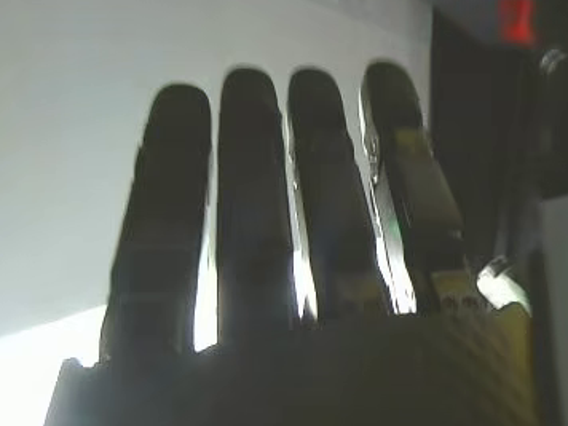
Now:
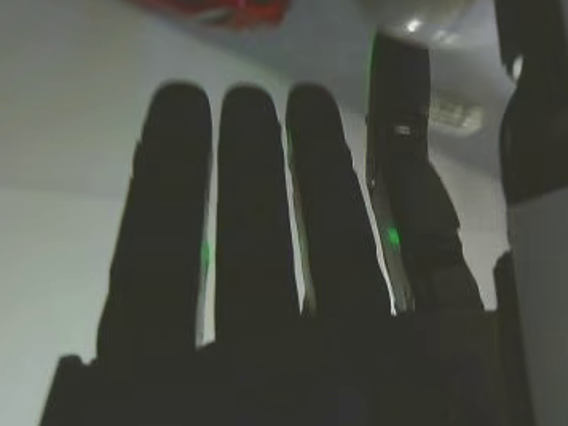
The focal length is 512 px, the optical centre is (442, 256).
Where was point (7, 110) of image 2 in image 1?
out of view
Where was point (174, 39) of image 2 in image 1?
out of view
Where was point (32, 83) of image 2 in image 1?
out of view
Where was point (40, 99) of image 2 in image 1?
out of view
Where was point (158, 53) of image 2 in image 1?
out of view
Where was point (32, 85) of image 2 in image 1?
out of view
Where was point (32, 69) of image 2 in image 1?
out of view
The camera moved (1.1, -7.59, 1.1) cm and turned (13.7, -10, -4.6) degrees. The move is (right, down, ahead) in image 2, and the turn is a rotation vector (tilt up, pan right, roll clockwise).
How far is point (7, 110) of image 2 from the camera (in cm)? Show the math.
In image 1: out of view, so can't triangulate
Estimated depth: about 19.3 cm
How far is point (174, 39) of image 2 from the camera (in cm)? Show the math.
In image 1: out of view, so can't triangulate
Estimated depth: about 25.2 cm
